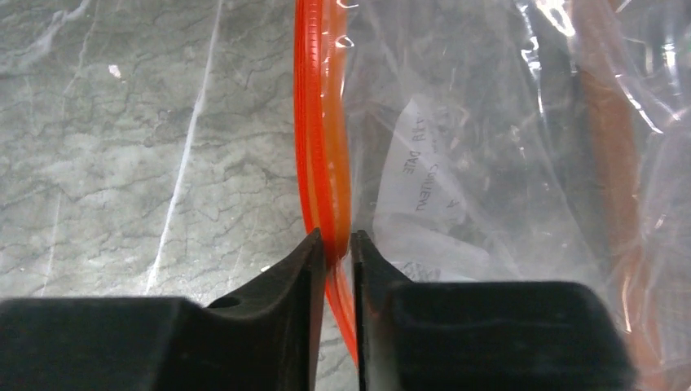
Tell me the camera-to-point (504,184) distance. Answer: About 20.3 centimetres.
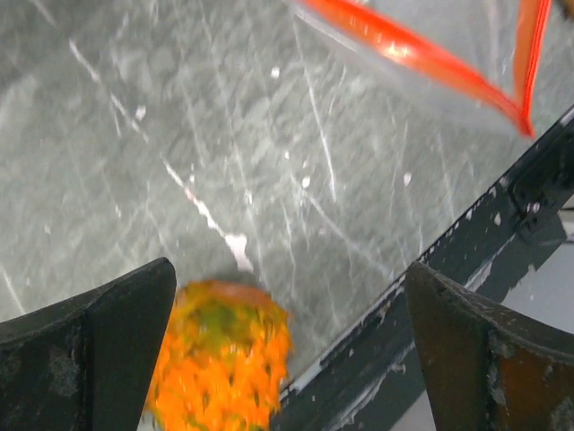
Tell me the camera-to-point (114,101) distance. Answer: About 28.5 centimetres.
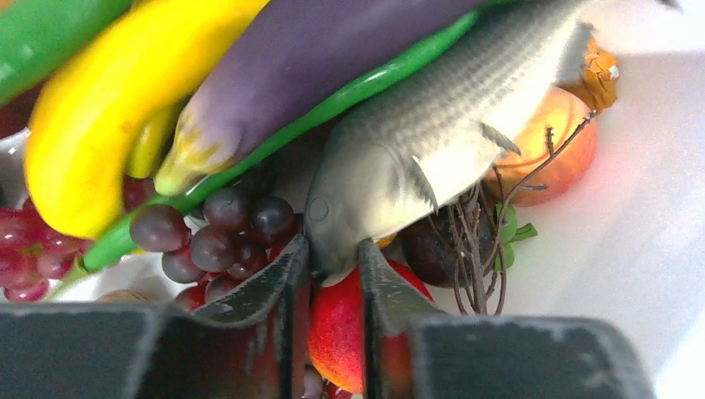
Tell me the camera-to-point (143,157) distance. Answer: About 15.1 centimetres.
